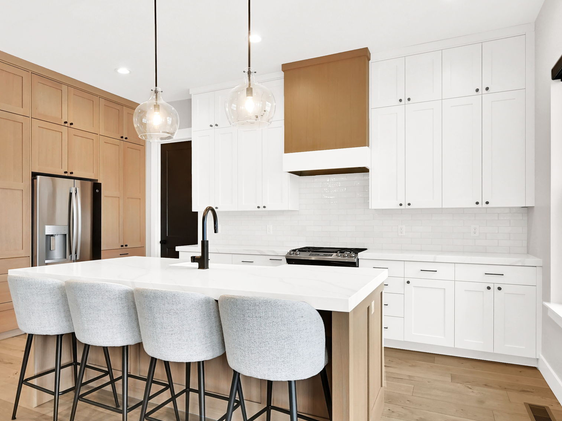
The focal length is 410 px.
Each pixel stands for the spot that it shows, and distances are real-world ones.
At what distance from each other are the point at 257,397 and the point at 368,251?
6.67 feet

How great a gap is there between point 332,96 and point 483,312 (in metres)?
2.32

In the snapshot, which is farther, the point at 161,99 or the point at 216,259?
the point at 216,259

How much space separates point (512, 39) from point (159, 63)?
317cm

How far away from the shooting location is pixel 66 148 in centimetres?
443

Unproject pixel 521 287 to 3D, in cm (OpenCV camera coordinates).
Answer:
(184, 60, 326)

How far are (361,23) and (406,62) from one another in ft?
2.30

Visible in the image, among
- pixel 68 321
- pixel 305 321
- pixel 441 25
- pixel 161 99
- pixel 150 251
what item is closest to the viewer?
pixel 305 321

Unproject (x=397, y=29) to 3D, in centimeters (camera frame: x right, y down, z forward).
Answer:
(96, -151, 357)

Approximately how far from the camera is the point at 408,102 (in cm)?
390

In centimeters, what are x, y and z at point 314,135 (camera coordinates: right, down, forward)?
(32, -73, 409)

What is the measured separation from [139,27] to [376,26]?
196 cm

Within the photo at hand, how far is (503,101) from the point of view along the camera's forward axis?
359 centimetres

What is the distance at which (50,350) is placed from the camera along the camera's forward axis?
8.33 feet

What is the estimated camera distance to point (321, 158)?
4034 millimetres

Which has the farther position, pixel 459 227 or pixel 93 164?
pixel 93 164

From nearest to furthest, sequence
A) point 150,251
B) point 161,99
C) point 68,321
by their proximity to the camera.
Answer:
point 68,321 < point 161,99 < point 150,251

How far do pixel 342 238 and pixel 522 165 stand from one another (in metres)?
1.71

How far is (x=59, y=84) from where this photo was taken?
14.4 feet

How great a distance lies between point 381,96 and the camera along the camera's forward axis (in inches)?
157

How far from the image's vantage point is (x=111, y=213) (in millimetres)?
4984

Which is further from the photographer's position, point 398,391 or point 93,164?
point 93,164

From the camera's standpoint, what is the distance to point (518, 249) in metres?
3.73
